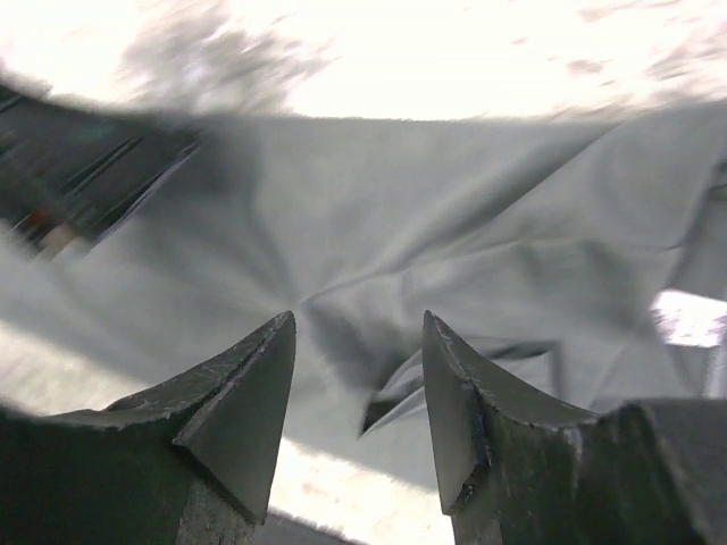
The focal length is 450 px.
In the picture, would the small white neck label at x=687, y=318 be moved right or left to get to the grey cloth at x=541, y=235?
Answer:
Left.
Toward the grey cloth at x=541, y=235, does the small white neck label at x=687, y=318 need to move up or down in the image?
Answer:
Up.
